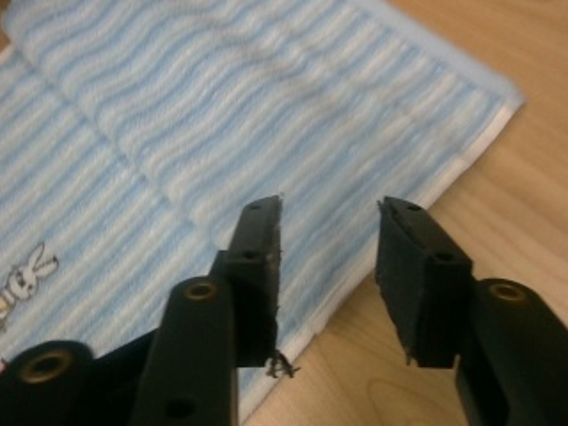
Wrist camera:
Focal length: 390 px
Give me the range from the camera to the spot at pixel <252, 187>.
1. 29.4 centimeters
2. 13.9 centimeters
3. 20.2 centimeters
3. 20.2 centimeters
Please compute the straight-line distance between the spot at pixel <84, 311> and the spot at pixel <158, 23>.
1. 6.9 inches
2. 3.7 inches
1. 6.9 inches
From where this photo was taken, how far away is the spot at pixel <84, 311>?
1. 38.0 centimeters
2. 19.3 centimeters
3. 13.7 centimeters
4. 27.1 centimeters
2. 19.3 centimeters
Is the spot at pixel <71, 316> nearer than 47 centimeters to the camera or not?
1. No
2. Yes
2. Yes
